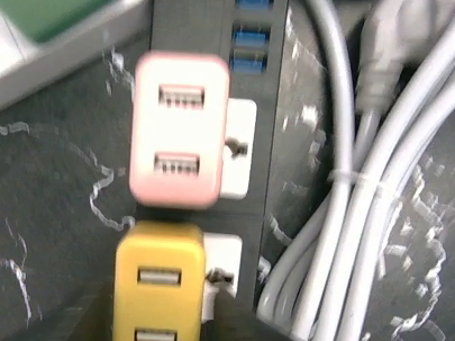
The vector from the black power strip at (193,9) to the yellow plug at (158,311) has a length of 10.8 cm.
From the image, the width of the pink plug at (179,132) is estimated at 2.5 cm.
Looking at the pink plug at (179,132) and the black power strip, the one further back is the black power strip.
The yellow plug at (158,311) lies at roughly 12.5 cm from the camera.
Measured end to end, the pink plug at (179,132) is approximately 4.1 cm.
